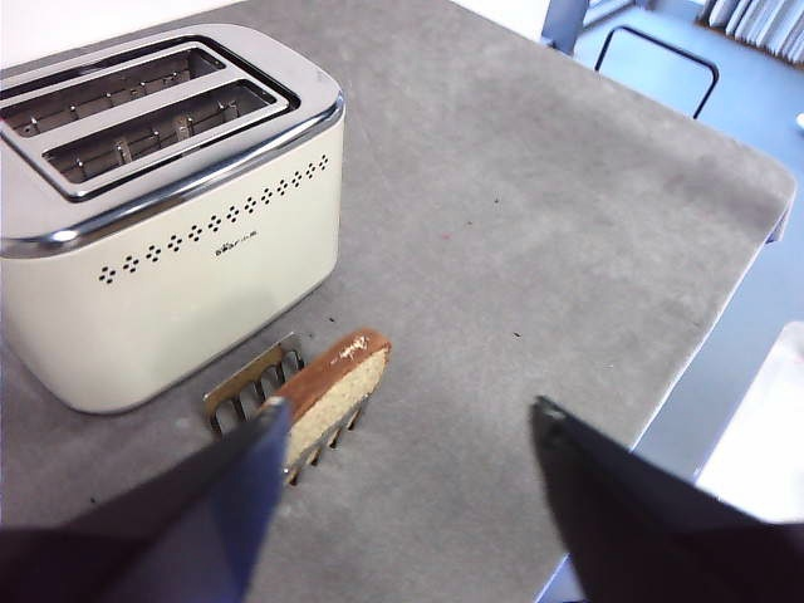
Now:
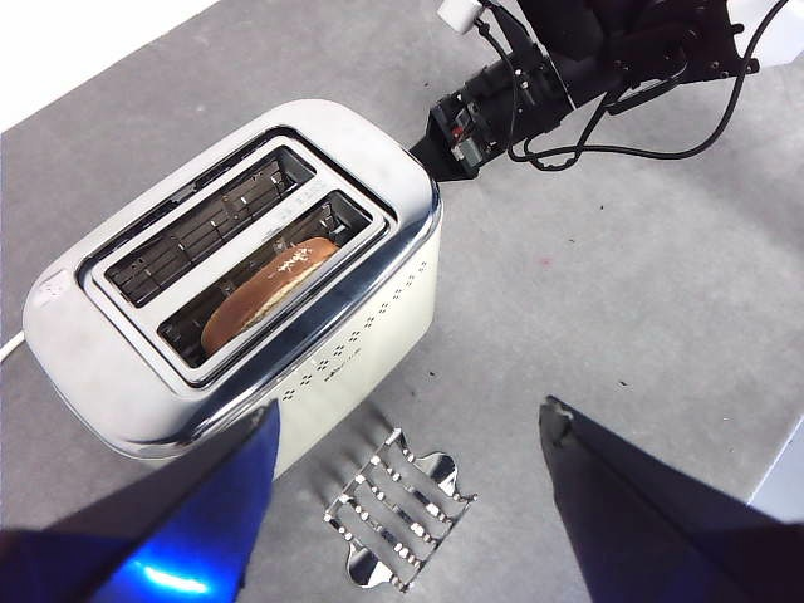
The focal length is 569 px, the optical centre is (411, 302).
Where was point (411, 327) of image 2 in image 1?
[311, 250]
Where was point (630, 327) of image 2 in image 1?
[523, 290]
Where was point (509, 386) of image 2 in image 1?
[408, 332]
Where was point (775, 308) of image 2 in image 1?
[651, 283]
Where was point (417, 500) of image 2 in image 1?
hidden
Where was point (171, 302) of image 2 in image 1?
[59, 138]
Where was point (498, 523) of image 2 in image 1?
[392, 451]
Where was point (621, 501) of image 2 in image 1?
on the gripper
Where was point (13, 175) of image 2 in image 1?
out of view
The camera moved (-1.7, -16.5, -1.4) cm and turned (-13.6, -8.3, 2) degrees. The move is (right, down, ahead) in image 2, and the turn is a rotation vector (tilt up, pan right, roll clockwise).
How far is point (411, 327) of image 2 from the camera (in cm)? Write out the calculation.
Match in image 1: (311, 250)
Lens distortion: small
Without the rotation = (311, 250) rotated by (13.6, 8.3, -2) degrees = (388, 112)
Disparity in y = 112 - 327 = -215 px
Pixels from centre = 112 - 302 = -190 px
Depth = (focal length · move down - pixels from centre · move ahead) / disparity = (569 · (-16.5) - (-190) · (-1.4)) / (-215) = (-9388.5 - 266) / (-215) = -9654.5 / (-215) = 44.9 cm
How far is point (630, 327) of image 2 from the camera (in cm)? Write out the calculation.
Match in image 1: (523, 290)
Lens distortion: small
Without the rotation = (523, 290) rotated by (13.6, 8.3, -2) degrees = (615, 142)
Disparity in y = 142 - 327 = -185 px
Pixels from centre = 142 - 302 = -160 px
Depth = (focal length · move down - pixels from centre · move ahead) / disparity = (569 · (-16.5) - (-160) · (-1.4)) / (-185) = (-9388.5 - 224) / (-185) = -9612.5 / (-185) = 52.0 cm
